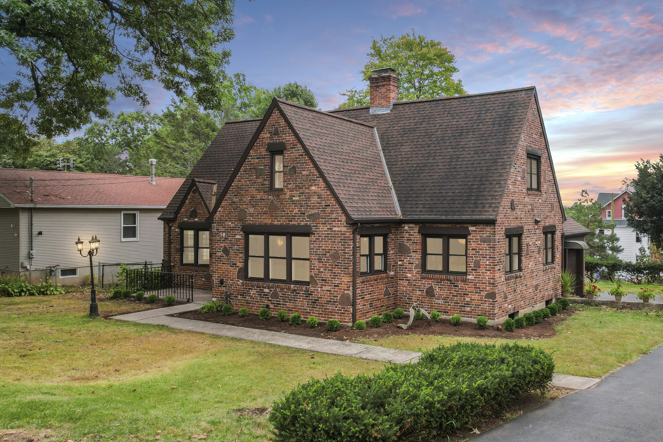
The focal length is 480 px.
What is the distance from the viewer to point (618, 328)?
599 inches

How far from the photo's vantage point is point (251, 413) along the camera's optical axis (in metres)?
8.43

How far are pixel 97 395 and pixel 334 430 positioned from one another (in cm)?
522

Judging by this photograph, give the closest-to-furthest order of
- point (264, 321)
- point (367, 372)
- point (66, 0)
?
point (367, 372), point (66, 0), point (264, 321)

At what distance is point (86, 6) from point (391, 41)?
2751 cm

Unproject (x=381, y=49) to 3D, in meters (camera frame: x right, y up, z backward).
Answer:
(4.02, 13.58, -37.71)

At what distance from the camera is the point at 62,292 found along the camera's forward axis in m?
23.8

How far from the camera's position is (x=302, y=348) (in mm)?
12971

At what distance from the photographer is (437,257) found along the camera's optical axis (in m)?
15.9

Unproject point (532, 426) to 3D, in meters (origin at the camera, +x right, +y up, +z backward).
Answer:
(3.27, -3.33, -7.60)

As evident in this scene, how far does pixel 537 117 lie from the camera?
17.8m

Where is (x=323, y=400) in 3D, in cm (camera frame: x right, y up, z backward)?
(-9, -248, -678)

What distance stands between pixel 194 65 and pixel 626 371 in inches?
687

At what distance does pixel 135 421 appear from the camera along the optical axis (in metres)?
8.02

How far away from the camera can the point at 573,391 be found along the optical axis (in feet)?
30.7

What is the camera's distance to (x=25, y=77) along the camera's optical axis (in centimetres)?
1903

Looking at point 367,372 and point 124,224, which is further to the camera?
point 124,224

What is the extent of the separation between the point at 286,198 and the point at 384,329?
526cm

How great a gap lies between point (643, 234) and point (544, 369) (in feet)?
81.2

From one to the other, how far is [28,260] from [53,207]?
9.12 feet

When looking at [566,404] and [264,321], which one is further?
[264,321]

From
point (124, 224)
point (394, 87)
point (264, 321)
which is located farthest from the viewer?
point (124, 224)

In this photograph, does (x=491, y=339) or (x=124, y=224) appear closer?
(x=491, y=339)
